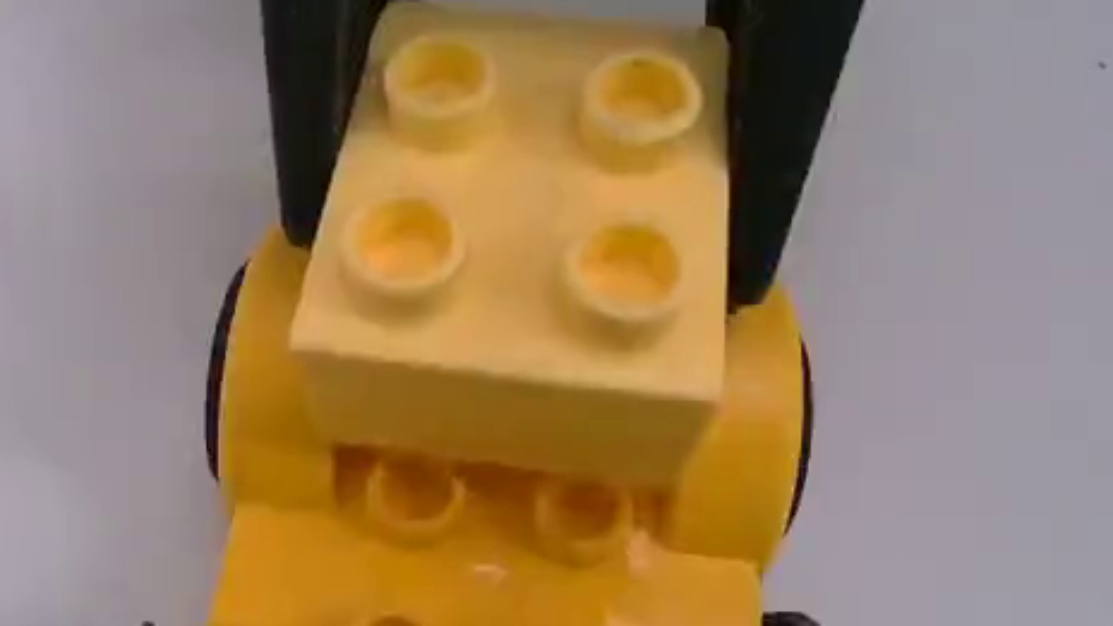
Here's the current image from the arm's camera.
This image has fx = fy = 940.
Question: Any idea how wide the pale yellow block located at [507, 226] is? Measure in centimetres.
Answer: ~3.3 centimeters

